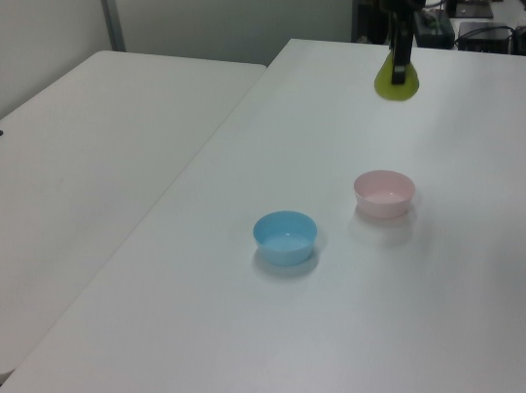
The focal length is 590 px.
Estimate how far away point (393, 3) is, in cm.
95.4
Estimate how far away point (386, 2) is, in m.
0.96
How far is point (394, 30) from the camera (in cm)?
99.0
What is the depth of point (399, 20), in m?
0.96
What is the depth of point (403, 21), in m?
0.96
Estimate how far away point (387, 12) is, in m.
0.97
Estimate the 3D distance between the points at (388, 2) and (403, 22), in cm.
4.1
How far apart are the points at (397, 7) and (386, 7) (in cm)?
1.9
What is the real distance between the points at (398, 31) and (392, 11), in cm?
3.4
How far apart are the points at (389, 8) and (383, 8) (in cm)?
1.3
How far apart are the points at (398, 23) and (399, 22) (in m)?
0.002
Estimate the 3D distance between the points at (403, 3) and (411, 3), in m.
0.01
